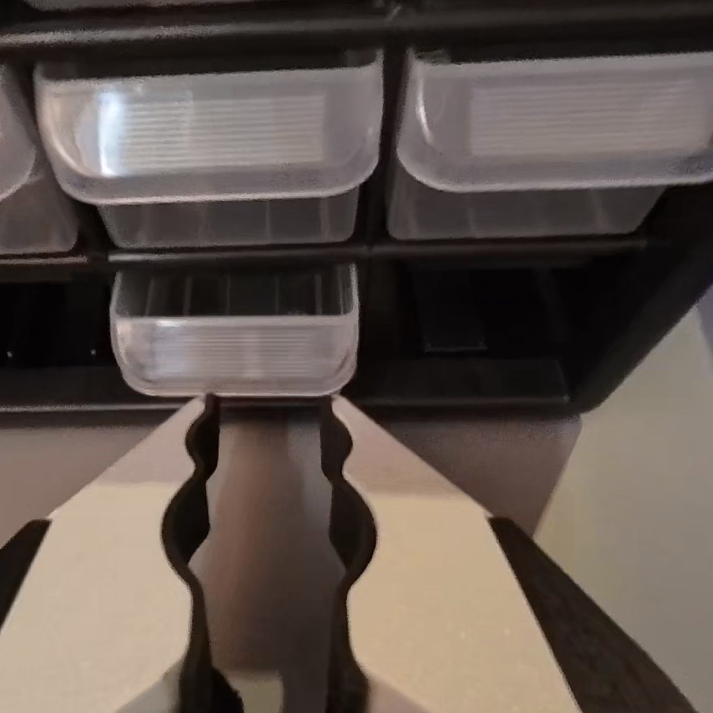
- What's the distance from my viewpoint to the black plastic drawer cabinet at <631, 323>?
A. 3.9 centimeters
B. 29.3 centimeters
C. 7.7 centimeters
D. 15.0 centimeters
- D
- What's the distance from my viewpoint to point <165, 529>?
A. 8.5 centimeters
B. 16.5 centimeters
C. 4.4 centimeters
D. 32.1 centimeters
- A
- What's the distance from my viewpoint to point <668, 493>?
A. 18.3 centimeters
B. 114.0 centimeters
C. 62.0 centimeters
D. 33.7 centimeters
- A
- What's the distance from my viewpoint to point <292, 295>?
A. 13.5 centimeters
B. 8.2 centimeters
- A
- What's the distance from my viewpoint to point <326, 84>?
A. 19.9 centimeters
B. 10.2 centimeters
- B
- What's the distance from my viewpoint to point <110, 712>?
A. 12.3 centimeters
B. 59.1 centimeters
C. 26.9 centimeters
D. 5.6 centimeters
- D
